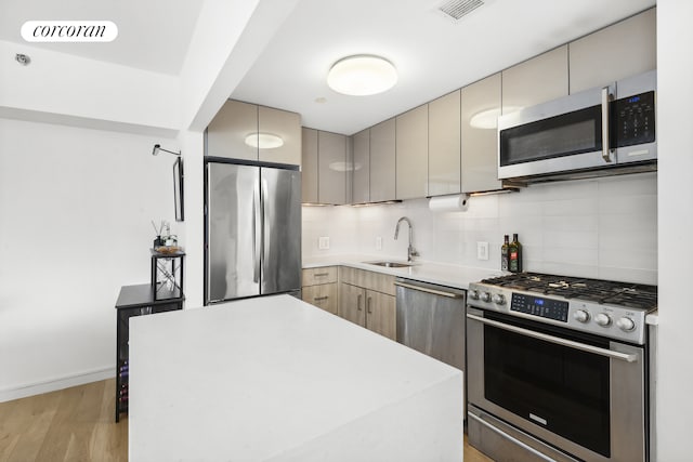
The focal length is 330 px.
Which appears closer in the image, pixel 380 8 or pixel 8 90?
pixel 380 8

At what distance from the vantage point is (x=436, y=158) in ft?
8.71

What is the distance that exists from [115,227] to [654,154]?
11.7 feet

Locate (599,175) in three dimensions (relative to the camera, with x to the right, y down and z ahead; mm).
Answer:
(1487, -325, 1949)

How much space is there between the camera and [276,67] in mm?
2199

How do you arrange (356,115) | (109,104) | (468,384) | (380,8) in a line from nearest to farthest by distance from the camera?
1. (380,8)
2. (468,384)
3. (109,104)
4. (356,115)

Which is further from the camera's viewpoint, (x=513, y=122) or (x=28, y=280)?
(x=28, y=280)

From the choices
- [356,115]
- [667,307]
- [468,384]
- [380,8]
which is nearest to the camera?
[667,307]

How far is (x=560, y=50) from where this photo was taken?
193cm

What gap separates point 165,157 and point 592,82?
3.16 m

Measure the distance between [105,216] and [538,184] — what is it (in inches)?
132

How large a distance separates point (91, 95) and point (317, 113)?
1.69 m

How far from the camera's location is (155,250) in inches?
90.8

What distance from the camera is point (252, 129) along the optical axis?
2801 millimetres

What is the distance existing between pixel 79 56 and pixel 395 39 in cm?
214

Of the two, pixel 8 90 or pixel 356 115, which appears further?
pixel 356 115

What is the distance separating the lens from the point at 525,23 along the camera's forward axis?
1731 mm

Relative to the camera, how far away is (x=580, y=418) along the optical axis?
4.97ft

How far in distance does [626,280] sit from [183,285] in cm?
287

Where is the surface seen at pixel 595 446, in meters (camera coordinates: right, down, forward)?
(1.10, 0.95, 1.47)

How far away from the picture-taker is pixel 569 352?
1.56m

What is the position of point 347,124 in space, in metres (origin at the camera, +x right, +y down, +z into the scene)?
(0.01, -1.08, 3.38)

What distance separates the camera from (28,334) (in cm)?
248
